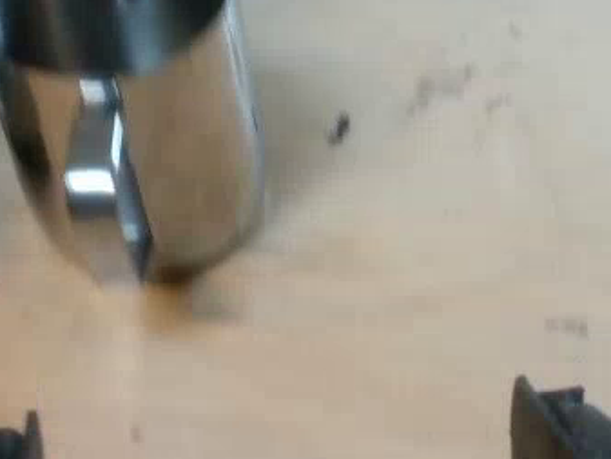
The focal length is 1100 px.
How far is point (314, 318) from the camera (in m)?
0.334
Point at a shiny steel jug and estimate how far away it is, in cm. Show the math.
Position in the image: (107, 24)
Opposite edges: (0, 107), (245, 67)
Size in the image = √((245 − 0)² + (107 − 67)²) = 248 px
Actual size ≈ 6.9 cm
Depth = focal length × actual size ÷ size in the image = 1100 × 6.9 ÷ 248 = 30.6 cm
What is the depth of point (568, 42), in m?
0.398
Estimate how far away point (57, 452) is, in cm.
31.2
